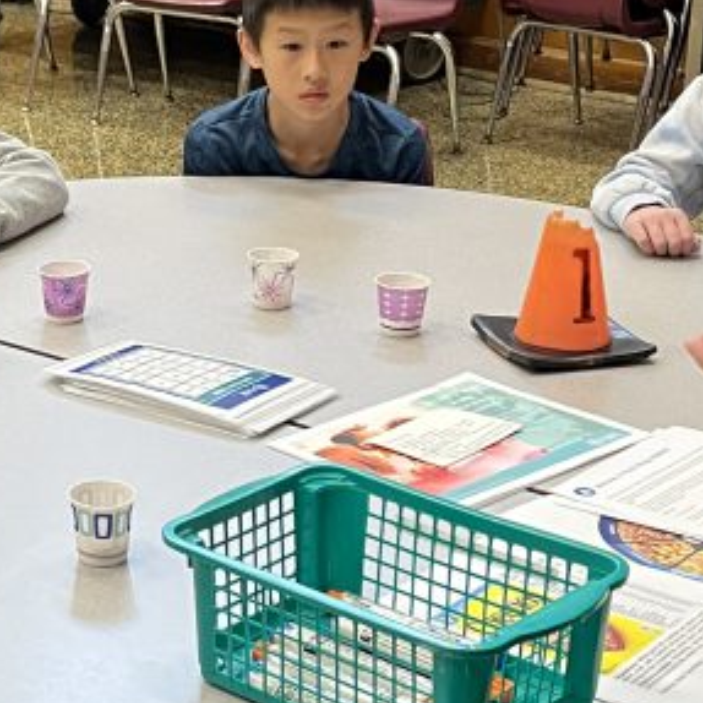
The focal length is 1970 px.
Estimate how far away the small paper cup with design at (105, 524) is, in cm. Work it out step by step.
Edge pixels: (101, 480), (101, 569)
Physical size ≈ 8.2 cm
Apparent size = 569 − 480 = 89 px
Depth = focal length × physical size / apparent size = 1970 × 8.2 / 89 = 181.5 cm
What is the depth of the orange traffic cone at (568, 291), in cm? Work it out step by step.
Edge pixels: (563, 212), (563, 354)
Physical size ≈ 16.5 cm
Apparent size = 354 − 212 = 142 px
Depth = focal length × physical size / apparent size = 1970 × 16.5 / 142 = 228.9 cm
